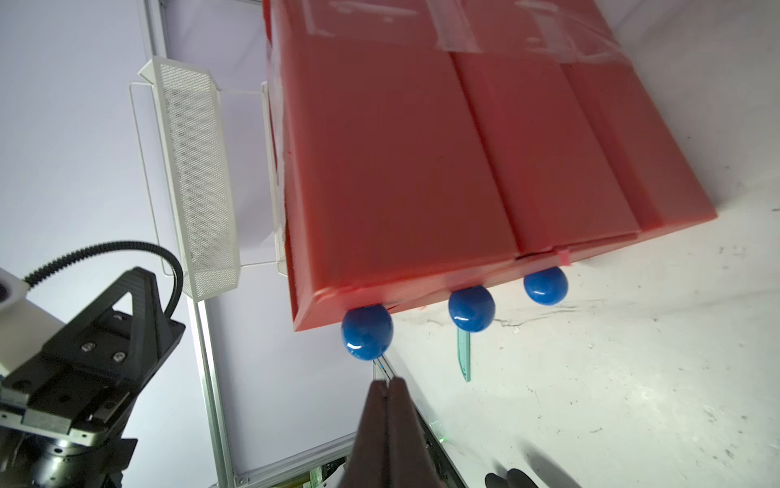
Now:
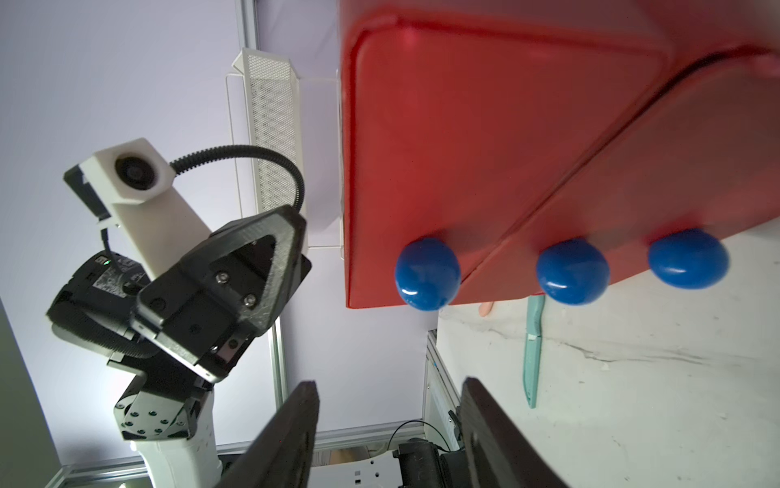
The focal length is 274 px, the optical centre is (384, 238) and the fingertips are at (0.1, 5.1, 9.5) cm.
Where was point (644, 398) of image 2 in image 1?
[543, 348]
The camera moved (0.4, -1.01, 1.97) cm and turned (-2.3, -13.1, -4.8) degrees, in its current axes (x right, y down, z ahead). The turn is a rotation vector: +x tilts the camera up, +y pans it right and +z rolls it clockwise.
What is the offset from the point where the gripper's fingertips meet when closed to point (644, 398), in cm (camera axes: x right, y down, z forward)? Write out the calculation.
Same point in image 1: (543, 348)
Lens distortion: small
Without the rotation = (543, 348) rotated by (2.3, 13.1, 4.8) degrees = (625, 372)
Parallax in y = 372 - 398 = -26 px
Pixels from centre = 372 - 238 = 134 px
Depth = (focal length * move down - pixels from centre * move ahead) / parallax = (274 * (-1.01) - 134 * 1.97) / (-26) = (-276.74 - 263.98) / (-26) = -540.72 / (-26) = 20.8 cm
Right of the camera ≈ 19.8 cm
Down from the camera ≈ 11.4 cm
Offset = (right, down, depth) - fingertips = (19.8, 11.4, 20.8) - (0.1, 5.1, 9.5) = (19.7, 6.3, 11.3) cm
Between the fingers? no
